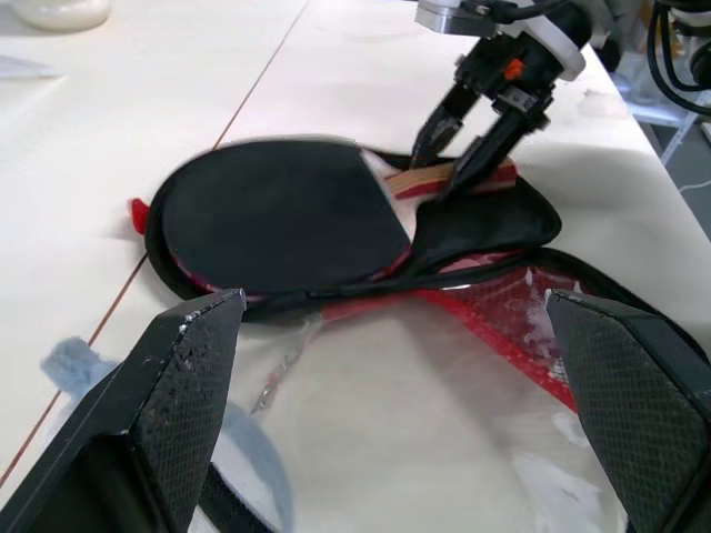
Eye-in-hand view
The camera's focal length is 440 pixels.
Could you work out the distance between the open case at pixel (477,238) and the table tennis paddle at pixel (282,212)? As the crow flies, the open case at pixel (477,238) to the table tennis paddle at pixel (282,212) is 5.2 inches.
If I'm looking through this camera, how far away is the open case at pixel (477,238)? In camera coordinates, the open case at pixel (477,238) has a depth of 11.6 inches.
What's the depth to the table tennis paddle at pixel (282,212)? The range from the camera to the table tennis paddle at pixel (282,212) is 11.9 inches.
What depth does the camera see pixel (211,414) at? In camera coordinates, pixel (211,414) has a depth of 3.2 inches.
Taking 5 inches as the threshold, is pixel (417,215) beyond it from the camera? Yes.
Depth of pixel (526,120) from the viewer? From the look of it, pixel (526,120) is 11.0 inches from the camera.
